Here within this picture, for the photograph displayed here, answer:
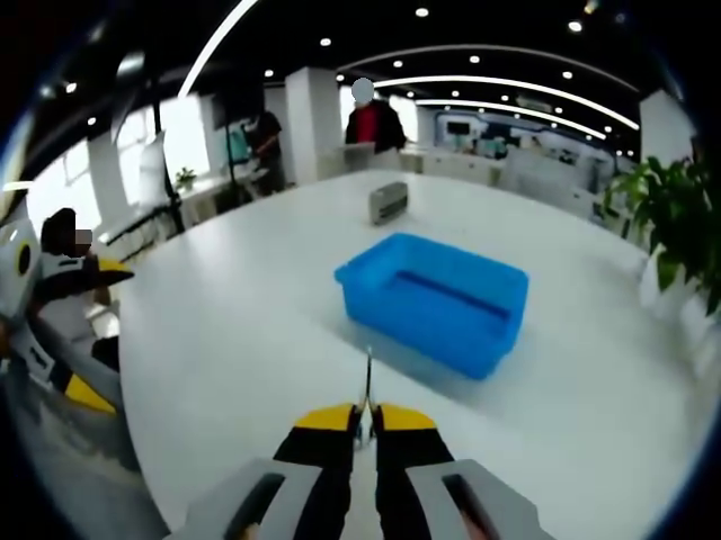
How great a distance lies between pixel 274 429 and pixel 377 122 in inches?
72.39

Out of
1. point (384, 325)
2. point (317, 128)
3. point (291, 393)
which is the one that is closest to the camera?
point (291, 393)

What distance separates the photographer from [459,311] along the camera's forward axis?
24.7 cm

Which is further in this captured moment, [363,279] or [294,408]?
[363,279]

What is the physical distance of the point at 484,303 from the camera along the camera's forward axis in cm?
25.3

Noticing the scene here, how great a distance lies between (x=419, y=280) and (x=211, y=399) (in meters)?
0.269

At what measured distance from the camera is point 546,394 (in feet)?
0.497

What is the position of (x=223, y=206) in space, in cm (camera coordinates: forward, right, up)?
(221.8, -155.5, 88.6)

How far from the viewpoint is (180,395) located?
0.164 metres

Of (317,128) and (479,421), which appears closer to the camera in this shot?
(479,421)

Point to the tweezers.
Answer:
(368, 388)

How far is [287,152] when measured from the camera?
385.1 centimetres

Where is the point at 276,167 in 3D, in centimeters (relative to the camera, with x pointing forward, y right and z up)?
(220.1, -93.0, 127.3)

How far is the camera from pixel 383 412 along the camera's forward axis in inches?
3.55

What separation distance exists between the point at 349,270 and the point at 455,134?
5550 mm

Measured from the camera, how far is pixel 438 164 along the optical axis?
2.373 metres

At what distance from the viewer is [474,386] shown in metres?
0.174

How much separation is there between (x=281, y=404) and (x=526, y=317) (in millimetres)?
274
